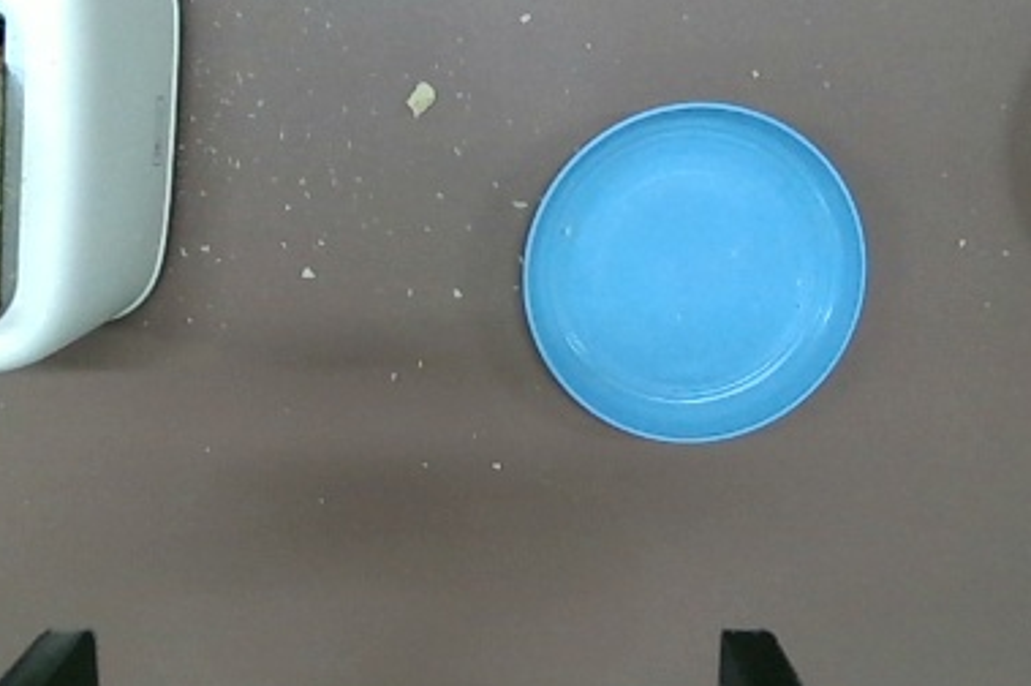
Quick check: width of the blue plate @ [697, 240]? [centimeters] ~19.7 cm
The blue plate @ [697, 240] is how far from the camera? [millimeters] ~622 mm
